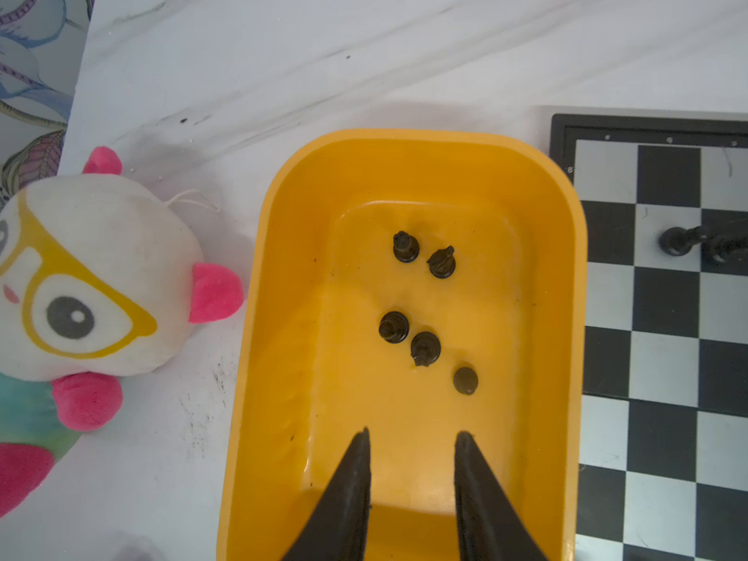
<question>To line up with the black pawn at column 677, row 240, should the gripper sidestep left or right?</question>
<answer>right</answer>
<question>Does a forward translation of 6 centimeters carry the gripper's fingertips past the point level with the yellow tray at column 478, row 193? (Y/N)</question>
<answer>N</answer>
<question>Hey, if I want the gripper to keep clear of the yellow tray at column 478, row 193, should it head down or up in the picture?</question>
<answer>down</answer>
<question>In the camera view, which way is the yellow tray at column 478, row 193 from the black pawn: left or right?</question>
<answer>left</answer>
